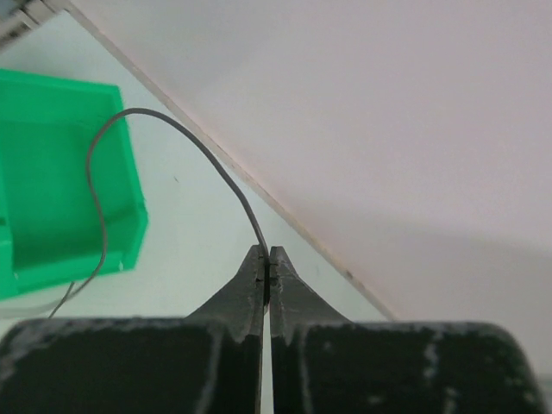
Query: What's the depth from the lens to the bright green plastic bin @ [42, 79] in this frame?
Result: 0.311 meters.
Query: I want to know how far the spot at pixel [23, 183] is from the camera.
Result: 0.349 meters.
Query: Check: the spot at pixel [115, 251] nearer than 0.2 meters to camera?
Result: No.
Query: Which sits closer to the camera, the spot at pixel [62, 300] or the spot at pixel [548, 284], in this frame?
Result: The spot at pixel [62, 300].
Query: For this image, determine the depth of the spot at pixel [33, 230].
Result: 0.345 meters.
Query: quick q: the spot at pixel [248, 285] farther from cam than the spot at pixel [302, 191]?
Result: No.
